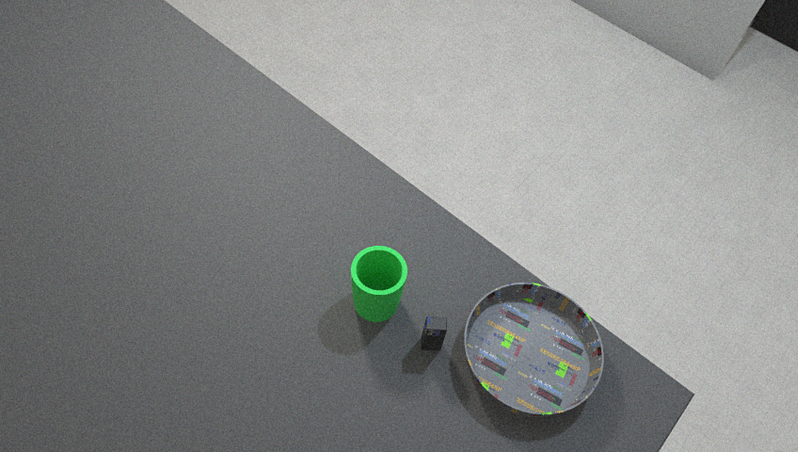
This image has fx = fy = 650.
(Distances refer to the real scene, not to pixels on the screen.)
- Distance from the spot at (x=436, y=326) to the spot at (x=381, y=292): 0.064 m
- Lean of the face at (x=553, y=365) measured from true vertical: 90 deg
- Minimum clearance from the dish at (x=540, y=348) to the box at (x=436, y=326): 0.020 m
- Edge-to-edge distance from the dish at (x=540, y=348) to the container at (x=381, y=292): 0.072 m
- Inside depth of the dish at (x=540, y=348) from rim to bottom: 0.023 m
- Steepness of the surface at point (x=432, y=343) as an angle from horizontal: 90 deg
